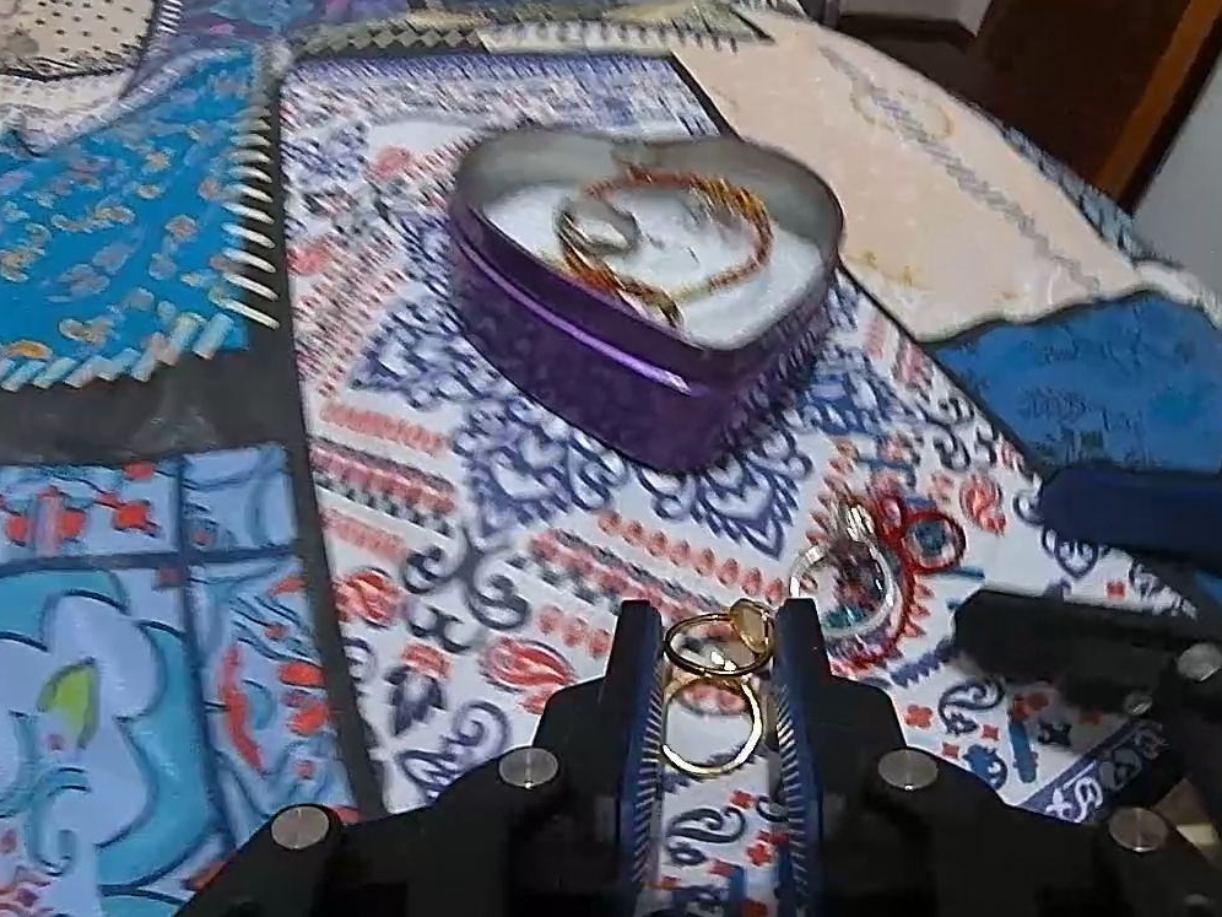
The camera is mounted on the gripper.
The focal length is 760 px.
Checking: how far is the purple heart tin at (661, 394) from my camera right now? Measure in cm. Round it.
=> Maybe 14 cm.
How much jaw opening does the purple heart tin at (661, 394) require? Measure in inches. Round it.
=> 3 in, roughly.
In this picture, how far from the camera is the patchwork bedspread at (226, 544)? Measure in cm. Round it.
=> 13 cm, roughly.
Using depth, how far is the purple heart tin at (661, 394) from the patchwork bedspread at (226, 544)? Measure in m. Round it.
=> Around 0.10 m, point to point.
